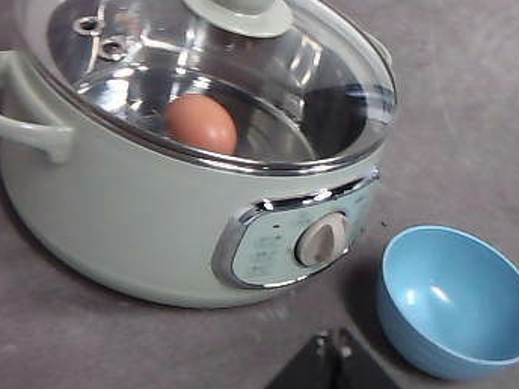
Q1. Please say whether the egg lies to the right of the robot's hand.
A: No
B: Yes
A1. A

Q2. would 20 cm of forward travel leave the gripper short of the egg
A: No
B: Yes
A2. B

